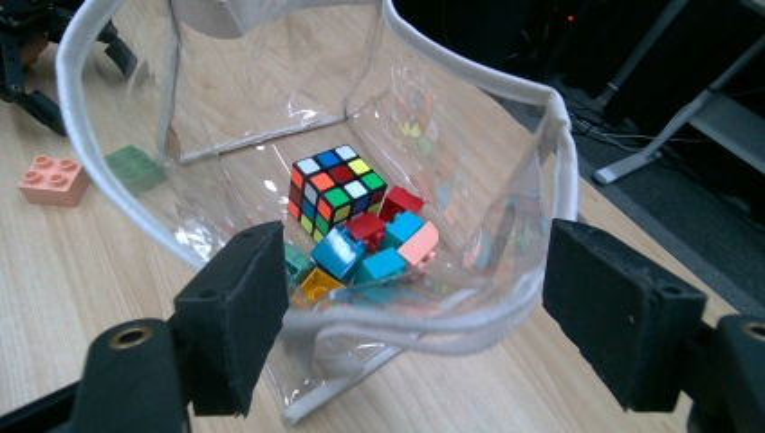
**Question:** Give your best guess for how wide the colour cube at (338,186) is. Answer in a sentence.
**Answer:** To fit around the colour cube at (338,186), the fingers should spread 8 centimeters.

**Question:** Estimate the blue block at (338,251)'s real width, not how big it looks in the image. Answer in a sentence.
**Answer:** The estimated width of the blue block at (338,251) is 3 centimeters.

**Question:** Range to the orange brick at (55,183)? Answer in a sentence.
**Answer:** Measured from the camera, the orange brick at (55,183) is 29 centimeters away.

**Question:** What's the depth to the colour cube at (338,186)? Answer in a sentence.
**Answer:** Looking through the camera, the colour cube at (338,186) is about 30 centimeters away.

